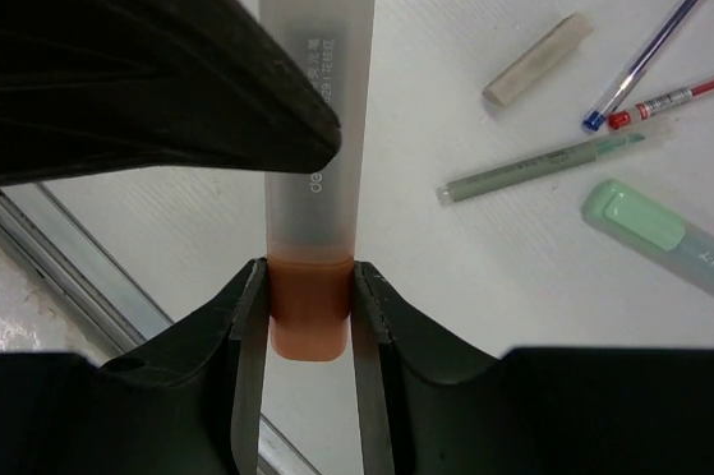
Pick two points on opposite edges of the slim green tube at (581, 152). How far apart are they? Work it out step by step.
Real size ≈ 12.2 cm
Edge pixels: (438, 195), (667, 128)
Size in the image = sqrt((667 - 438)^2 + (195 - 128)^2) = 239 px
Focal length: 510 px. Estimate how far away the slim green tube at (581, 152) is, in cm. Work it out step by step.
Depth = focal length * real size / size in the image = 510 * 12.2 / 239 = 26.0 cm
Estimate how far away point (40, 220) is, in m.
0.312
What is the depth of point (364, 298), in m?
0.111
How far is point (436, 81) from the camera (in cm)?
26.8
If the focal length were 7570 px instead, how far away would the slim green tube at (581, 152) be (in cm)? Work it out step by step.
Depth = focal length * real size / size in the image = 7570 * 12.2 / 239 = 386.4 cm
